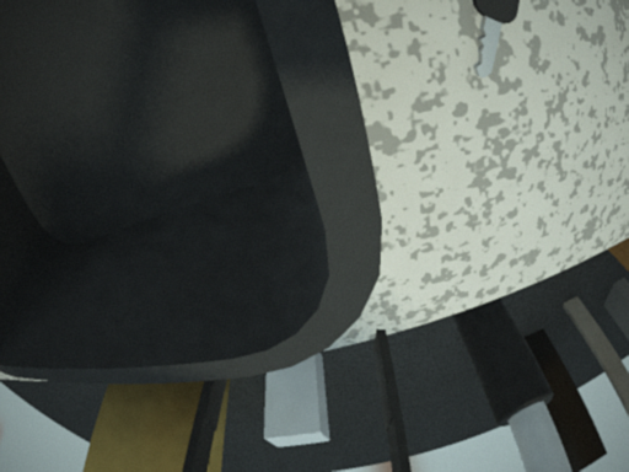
How far do I shift left or right to line up with the key? Report lengths in millimeters. A rough figure will do.
Answer:
Right by 73 mm
Is the bin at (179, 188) inside 150 mm of the manipulator's finger tips? Reply YES or NO.
Answer:
YES
Measure how far the spot at (236, 30) is from the gripper's fingertips. Report lengths in millimeters. A rough figure will do.
Answer:
About 126 mm
